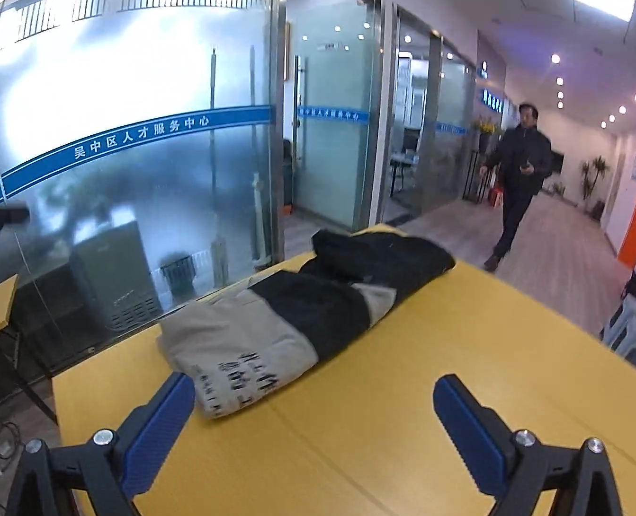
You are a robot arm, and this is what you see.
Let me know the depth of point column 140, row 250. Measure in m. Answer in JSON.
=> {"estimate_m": 1.2}
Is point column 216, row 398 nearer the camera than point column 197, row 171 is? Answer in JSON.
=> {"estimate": true}
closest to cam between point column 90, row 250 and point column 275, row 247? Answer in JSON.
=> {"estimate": "point column 90, row 250"}
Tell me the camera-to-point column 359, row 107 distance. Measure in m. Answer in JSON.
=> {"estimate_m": 2.1}
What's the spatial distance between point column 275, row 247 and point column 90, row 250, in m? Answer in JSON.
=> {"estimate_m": 1.0}
